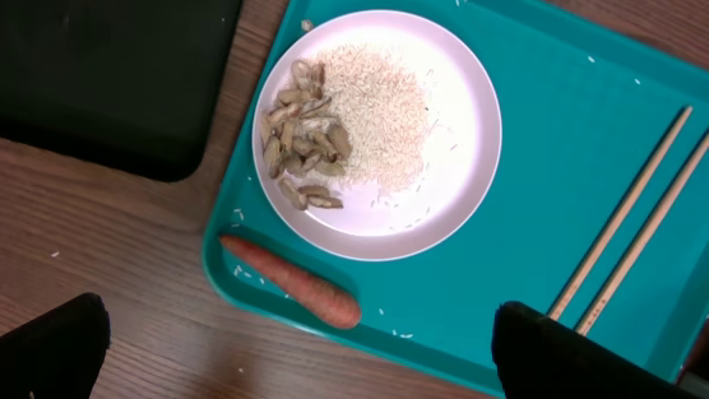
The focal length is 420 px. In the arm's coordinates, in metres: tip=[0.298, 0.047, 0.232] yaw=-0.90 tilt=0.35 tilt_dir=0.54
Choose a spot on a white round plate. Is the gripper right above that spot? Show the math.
White round plate: pixel (384, 227)
Where the gripper would land: (287, 182)
Gap right in the picture ≈ 0.078 m
Gap up in the picture ≈ -0.037 m
Picture right, in the arm's axes = (cos(yaw), sin(yaw)) = (cos(-0.90), sin(-0.90)) = (0.622, -0.783)
Picture up, in the arm's axes = (-sin(yaw), cos(yaw)) = (0.783, 0.622)
Move = gap right × picture right + gap up × picture up = 0.078 × (0.622, -0.783) + (-0.037) × (0.783, 0.622) = (0.020, -0.084) m
Goal = tip + move = (0.298, 0.047) + (0.020, -0.084) = (0.318, -0.037) m
Distance to move = √(0.020² + (-0.084)²) = 0.086 m
Lined up (within 0.02 m)? 0.086 ≥ 0.02, so no
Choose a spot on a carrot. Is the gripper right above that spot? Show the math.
Carrot: pixel (321, 297)
Where the gripper would land: (287, 182)
Gap right in the picture ≈ 0.026 m
Gap up in the picture ≈ -0.087 m
Picture right, in the arm's axes = (cos(yaw), sin(yaw)) = (cos(-0.90), sin(-0.90)) = (0.622, -0.783)
Picture up, in the arm's axes = (-sin(yaw), cos(yaw)) = (0.783, 0.622)
Move = gap right × picture right + gap up × picture up = 0.026 × (0.622, -0.783) + (-0.087) × (0.783, 0.622) = (-0.052, -0.074) m
Goal = tip + move = (0.298, 0.047) + (-0.052, -0.074) = (0.246, -0.027) m
Distance to move = √((-0.052)² + (-0.074)²) = 0.090 m
Lined up (within 0.02 m)? 0.090 ≥ 0.02, so no
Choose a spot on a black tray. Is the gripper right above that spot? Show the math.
Black tray: pixel (64, 35)
Where the gripper would land: (287, 182)
Gap right in the picture ≈ -0.169 m
Gap up in the picture ≈ 0.111 m
Picture right, in the arm's axes = (cos(yaw), sin(yaw)) = (cos(-0.90), sin(-0.90)) = (0.622, -0.783)
Picture up, in the arm's axes = (-sin(yaw), cos(yaw)) = (0.783, 0.622)
Move = gap right × picture right + gap up × picture up = -0.169 × (0.622, -0.783) + 0.111 × (0.783, 0.622) = (-0.018, 0.201) m
Goal = tip + move = (0.298, 0.047) + (-0.018, 0.201) = (0.280, 0.248) m
Distance to move = √((-0.018)² + 0.201²) = 0.202 m
Lined up (within 0.02 m)? 0.202 ≥ 0.02, so no
